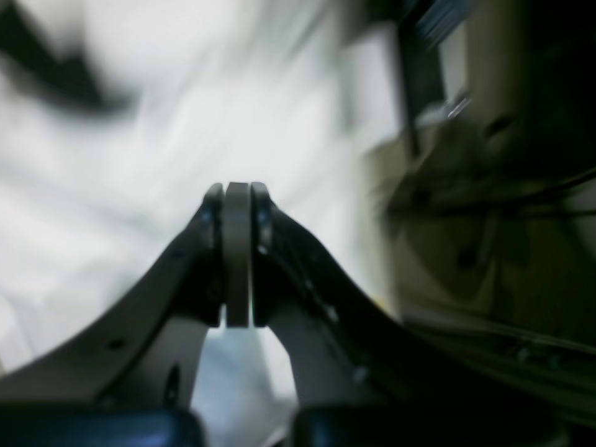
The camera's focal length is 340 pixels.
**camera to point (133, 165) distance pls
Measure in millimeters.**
~169 millimeters

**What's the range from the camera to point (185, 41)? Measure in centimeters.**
~18.4 centimeters

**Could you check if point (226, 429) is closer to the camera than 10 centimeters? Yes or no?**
No

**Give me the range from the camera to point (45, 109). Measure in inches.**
~5.7 inches

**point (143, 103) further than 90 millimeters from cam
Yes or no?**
Yes

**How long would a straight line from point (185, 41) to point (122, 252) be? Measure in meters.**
~0.121 meters

